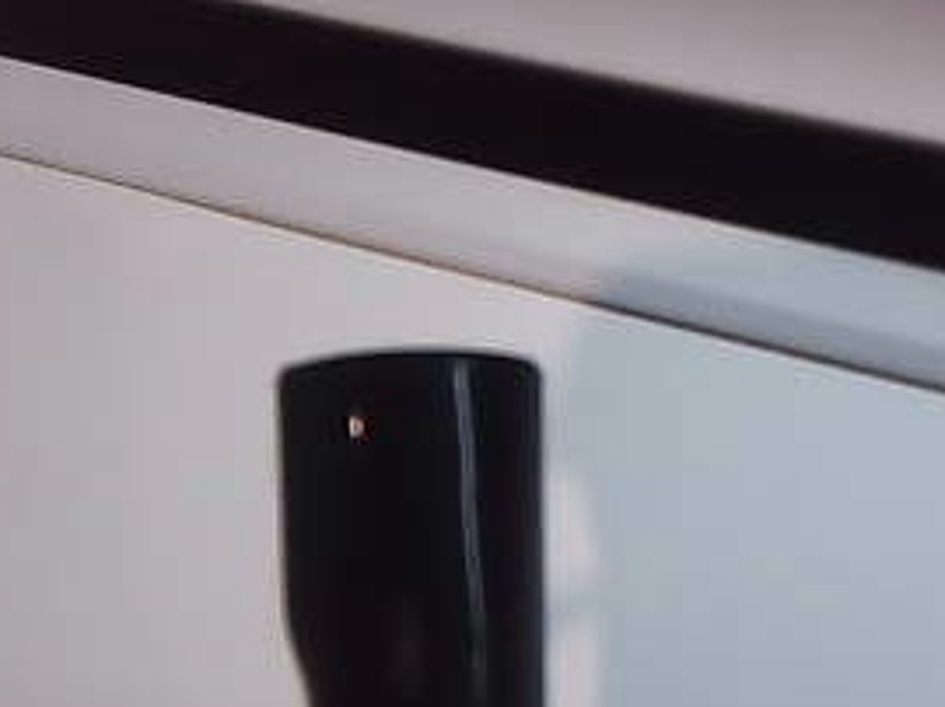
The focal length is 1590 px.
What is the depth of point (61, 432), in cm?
20.8
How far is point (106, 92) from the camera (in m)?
0.22
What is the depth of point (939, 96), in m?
0.19
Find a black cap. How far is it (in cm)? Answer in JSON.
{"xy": [411, 449], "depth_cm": 9.6}
